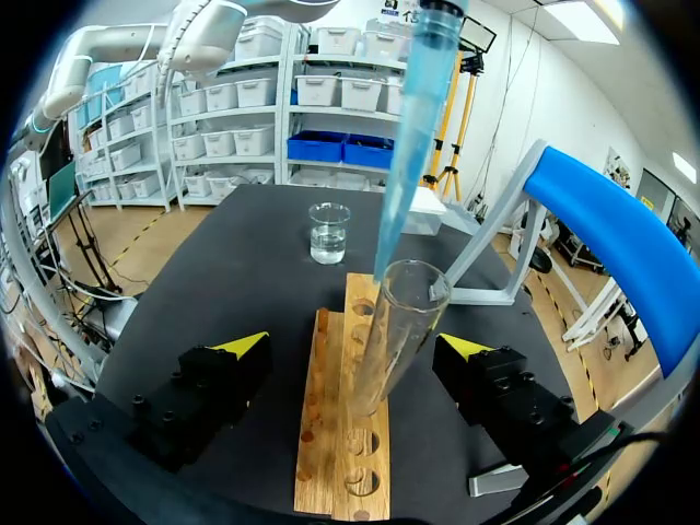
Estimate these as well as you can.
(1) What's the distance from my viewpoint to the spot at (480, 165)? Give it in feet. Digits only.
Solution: 6.9
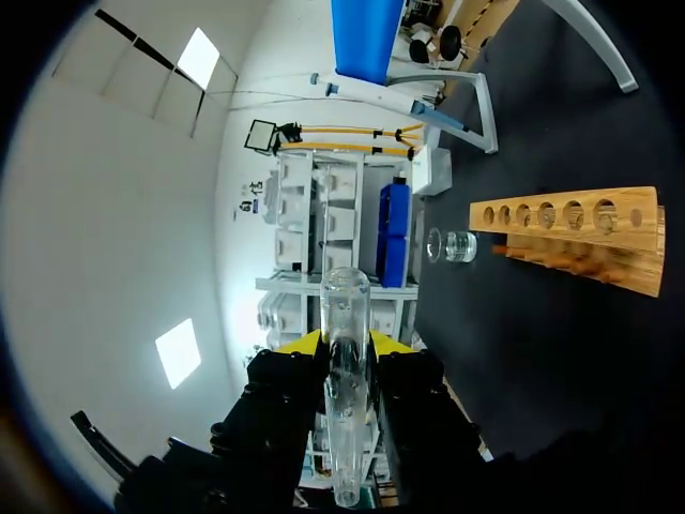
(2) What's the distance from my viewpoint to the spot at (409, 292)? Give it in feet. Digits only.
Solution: 6.2
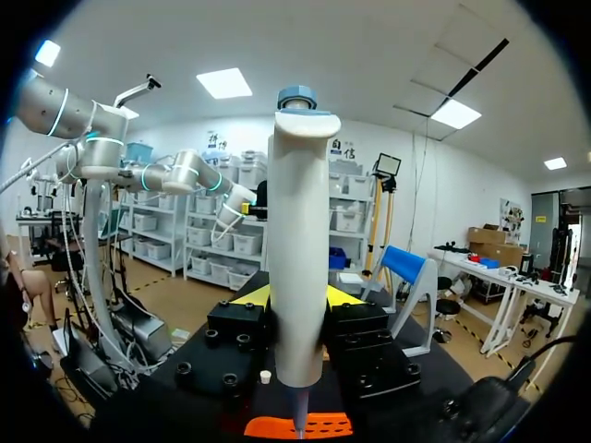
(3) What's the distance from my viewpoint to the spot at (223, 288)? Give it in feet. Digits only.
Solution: 7.7
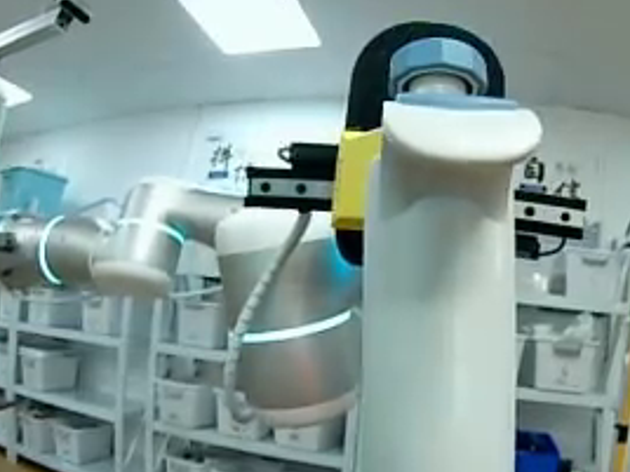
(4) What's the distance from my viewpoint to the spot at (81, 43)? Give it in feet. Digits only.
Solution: 8.9
